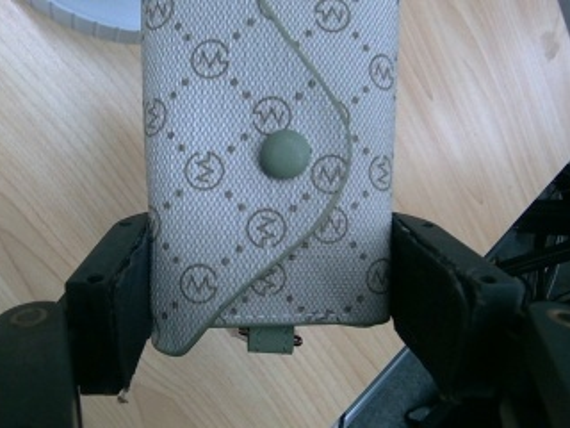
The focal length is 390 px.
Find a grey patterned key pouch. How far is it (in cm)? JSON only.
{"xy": [271, 70], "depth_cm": 7.8}
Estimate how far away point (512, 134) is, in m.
0.323
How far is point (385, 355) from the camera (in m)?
0.278
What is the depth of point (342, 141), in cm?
8.1
